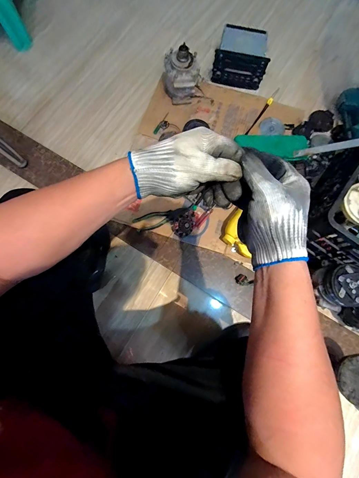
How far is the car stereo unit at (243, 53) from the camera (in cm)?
98.0
